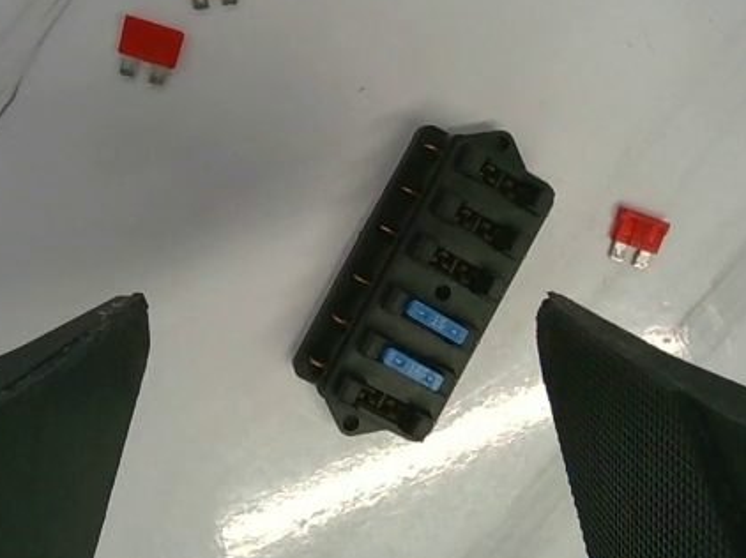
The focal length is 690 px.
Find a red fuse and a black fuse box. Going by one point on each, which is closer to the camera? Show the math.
Red fuse: at (637, 233), depth ≈ 24.7 cm
Black fuse box: at (449, 233), depth ≈ 21.2 cm
Depths: 21.2 < 24.7
Closer to the camera: black fuse box
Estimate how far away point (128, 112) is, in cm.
22.3
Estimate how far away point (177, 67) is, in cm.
22.4
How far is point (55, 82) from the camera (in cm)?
22.0
